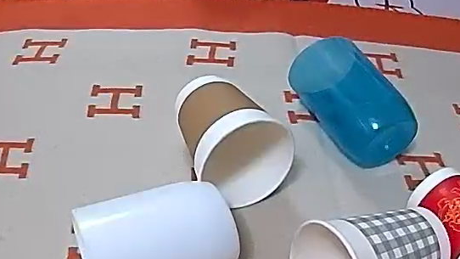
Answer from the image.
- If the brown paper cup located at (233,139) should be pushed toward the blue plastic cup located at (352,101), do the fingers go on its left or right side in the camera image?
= left
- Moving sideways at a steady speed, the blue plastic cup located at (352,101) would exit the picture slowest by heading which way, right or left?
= left
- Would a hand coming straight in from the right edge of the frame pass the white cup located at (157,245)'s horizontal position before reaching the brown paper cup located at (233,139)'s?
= no
